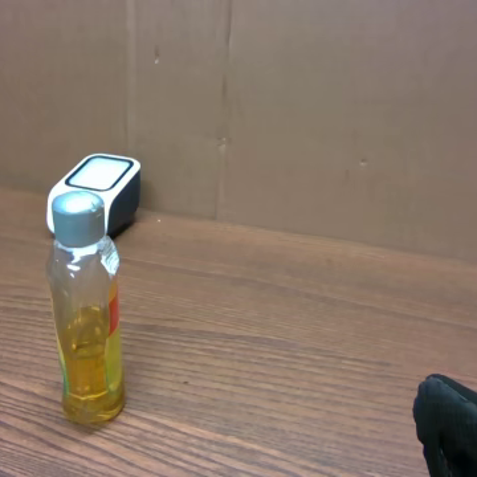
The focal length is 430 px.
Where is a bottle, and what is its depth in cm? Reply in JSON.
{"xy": [84, 263], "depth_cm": 26.3}
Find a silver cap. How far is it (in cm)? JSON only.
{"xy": [77, 206], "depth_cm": 25.4}
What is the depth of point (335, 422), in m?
0.322
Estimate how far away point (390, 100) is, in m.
0.533
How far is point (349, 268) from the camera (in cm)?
54.6
